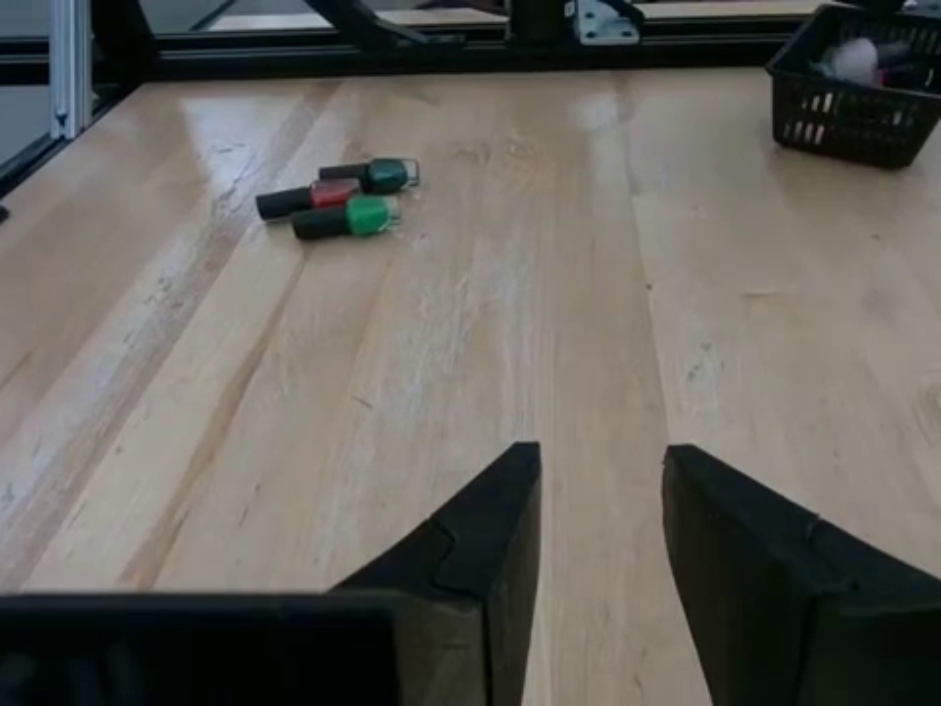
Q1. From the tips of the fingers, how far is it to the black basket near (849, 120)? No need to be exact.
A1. ~37 centimetres

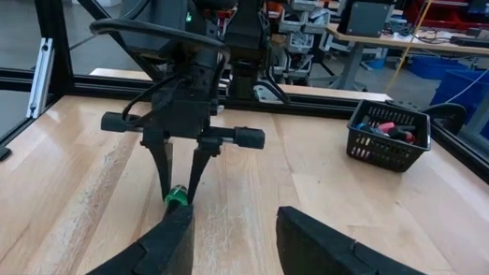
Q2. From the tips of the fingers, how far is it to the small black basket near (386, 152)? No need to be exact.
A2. ~42 centimetres

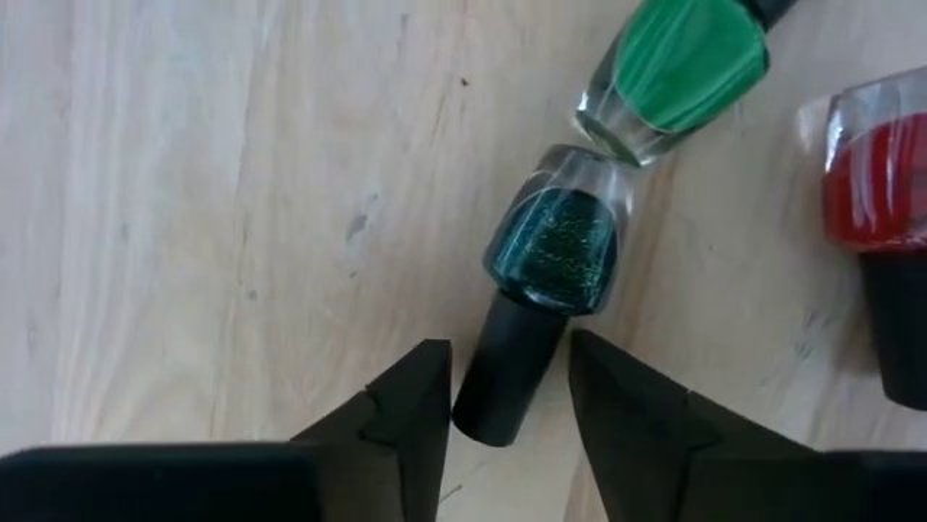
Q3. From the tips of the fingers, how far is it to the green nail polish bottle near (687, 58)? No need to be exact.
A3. ~7 centimetres

